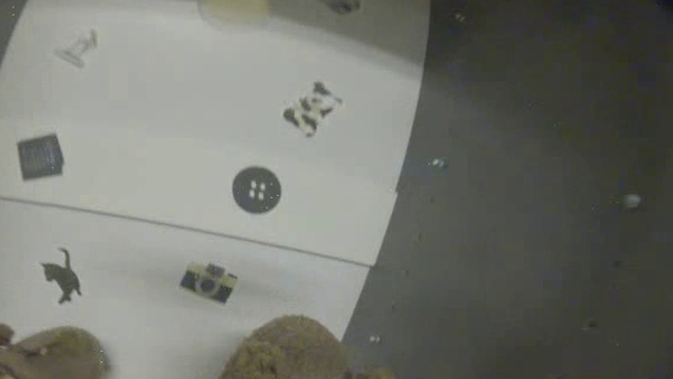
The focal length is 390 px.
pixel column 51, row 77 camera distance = 24.1 cm.
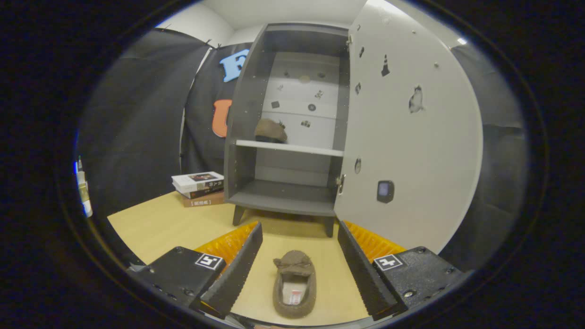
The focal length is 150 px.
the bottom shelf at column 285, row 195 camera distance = 52.6 cm.
